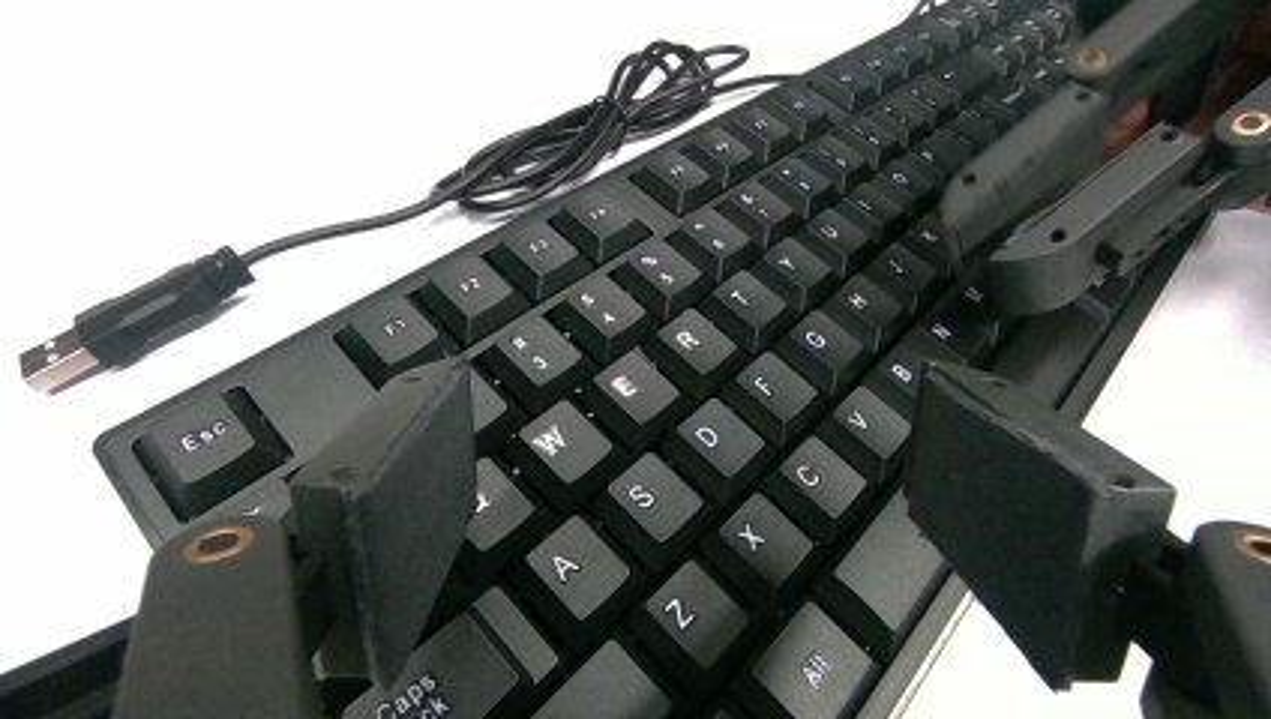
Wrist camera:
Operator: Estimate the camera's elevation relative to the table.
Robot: 5.0 in
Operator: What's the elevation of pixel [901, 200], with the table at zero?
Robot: 0.7 in
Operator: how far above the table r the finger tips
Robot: 1.4 in
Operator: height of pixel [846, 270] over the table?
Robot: 0.6 in
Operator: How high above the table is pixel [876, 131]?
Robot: 0.8 in
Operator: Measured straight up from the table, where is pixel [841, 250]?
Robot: 0.7 in
